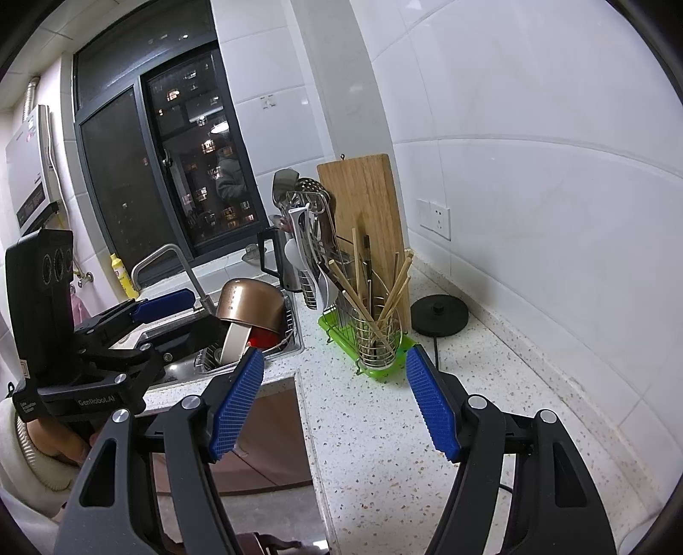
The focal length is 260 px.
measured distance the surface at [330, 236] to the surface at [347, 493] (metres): 0.449
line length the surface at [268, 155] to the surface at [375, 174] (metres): 0.645
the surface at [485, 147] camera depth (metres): 0.391
